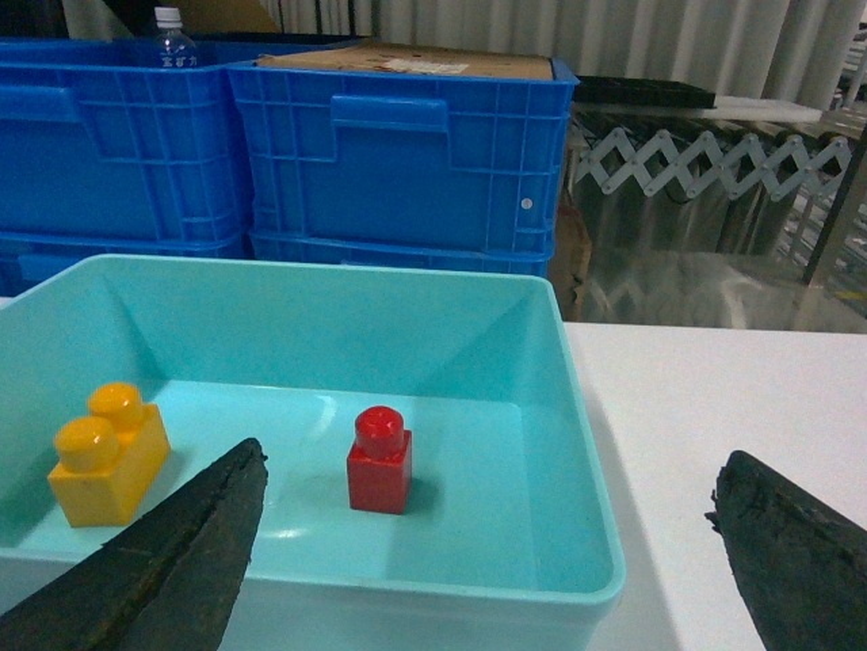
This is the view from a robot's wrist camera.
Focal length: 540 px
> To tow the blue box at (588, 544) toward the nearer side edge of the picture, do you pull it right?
yes
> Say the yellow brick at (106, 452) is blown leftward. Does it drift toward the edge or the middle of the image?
the edge
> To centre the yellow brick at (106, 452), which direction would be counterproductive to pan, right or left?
right
